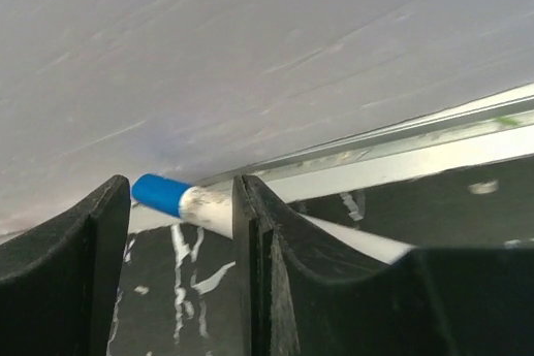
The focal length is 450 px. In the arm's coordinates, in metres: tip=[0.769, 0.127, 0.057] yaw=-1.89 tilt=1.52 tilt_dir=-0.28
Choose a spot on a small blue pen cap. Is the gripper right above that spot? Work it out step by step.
Small blue pen cap: pixel (157, 190)
Going straight down, the gripper lands at: (219, 207)
Offset right in the image ≈ -0.028 m
Offset up in the image ≈ 0.015 m
Image right, in the arm's axes = (cos(yaw), sin(yaw)) = (cos(-1.89), sin(-1.89)) = (-0.314, -0.949)
Image up, in the arm's axes = (-sin(yaw), cos(yaw)) = (0.949, -0.314)
Move = offset right × image right + offset up × image up = -0.028 × (-0.314, -0.949) + 0.015 × (0.949, -0.314) = (0.023, 0.022) m
New position = tip + move = (0.769, 0.127) + (0.023, 0.022) = (0.792, 0.149) m
Distance to move = √(0.023² + 0.022²) = 0.032 m
Lined up (within 0.02 m)? 0.032 ≥ 0.02, so no
